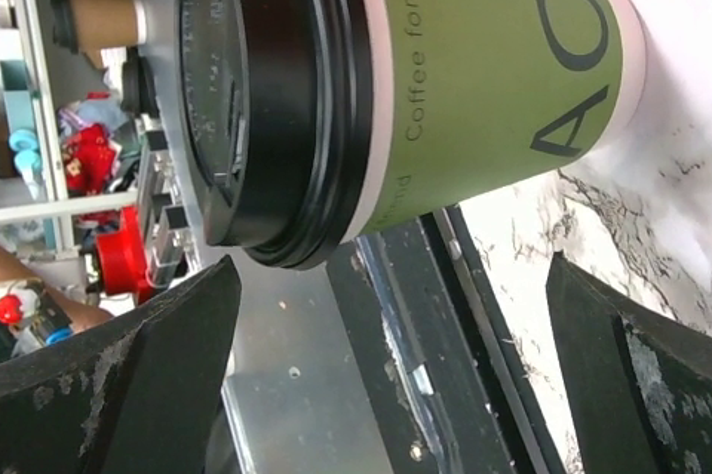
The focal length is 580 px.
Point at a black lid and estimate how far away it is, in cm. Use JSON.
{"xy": [278, 80], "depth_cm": 10.8}
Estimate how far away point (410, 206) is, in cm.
13.9
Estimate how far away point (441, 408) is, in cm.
30.7
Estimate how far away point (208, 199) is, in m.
0.136
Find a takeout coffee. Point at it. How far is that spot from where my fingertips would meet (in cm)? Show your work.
Where the fingertips would meet: at (391, 278), depth ≈ 14.9 cm
Takeout coffee: at (386, 71), depth ≈ 11.6 cm
Ahead = object depth - fingertip depth = 11.6 - 14.9 = -3.3 cm
Right of the fingertips ≈ 0.0 cm
Down from the fingertips ≈ -4.5 cm
Distance = sqrt(ahead^2 + right^2 + down^2) = sqrt((-3.3)^2 + 0.0^2 + (-4.5)^2) = 5.6 cm
